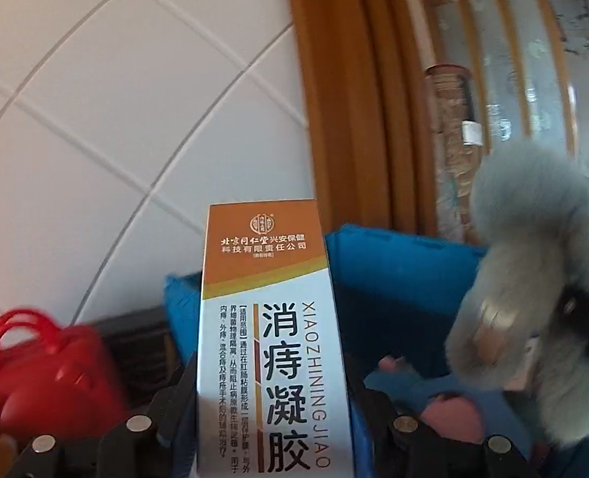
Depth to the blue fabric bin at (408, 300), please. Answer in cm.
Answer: Close to 59.5 cm.
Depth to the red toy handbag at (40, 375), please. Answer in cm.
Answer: Close to 36.1 cm.
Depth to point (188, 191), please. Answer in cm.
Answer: Close to 78.2 cm.
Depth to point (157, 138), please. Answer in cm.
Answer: Close to 71.8 cm.
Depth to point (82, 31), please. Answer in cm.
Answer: Close to 55.3 cm.
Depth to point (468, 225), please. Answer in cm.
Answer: Close to 118.2 cm.
